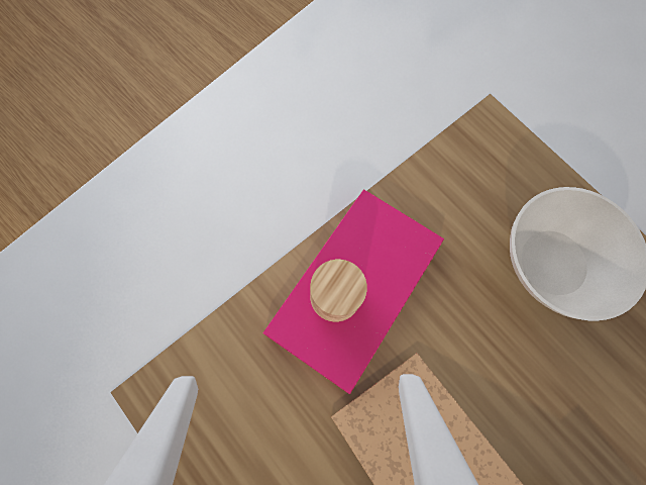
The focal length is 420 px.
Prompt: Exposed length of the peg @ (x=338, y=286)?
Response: About 3.0 centimetres

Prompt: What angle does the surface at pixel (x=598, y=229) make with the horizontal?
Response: About 54 degrees

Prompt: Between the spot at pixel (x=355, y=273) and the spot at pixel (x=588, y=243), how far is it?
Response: About 16.2 centimetres

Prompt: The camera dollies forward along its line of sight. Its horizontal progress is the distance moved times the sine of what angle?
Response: About 17 degrees

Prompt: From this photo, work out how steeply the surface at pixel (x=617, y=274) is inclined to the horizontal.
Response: About 56 degrees

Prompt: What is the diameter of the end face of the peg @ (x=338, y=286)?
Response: About 3.0 centimetres

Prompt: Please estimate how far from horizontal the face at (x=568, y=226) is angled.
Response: About 48 degrees

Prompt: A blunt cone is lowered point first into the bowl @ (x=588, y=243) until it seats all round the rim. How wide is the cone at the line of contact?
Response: About 7.7 centimetres

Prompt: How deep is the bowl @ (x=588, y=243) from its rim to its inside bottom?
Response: About 2.7 centimetres

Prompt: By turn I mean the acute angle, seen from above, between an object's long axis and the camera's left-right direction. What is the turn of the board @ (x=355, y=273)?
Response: About 56 degrees

